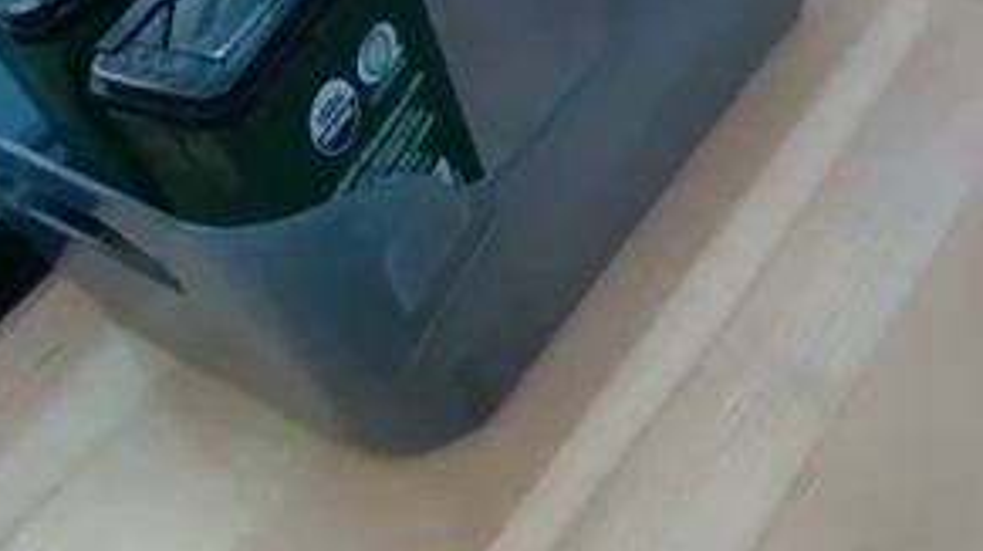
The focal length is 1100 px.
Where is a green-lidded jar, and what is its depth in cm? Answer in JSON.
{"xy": [275, 89], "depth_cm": 18.1}
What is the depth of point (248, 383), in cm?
23.6
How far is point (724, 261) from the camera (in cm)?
24.8
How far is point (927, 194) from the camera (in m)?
0.250
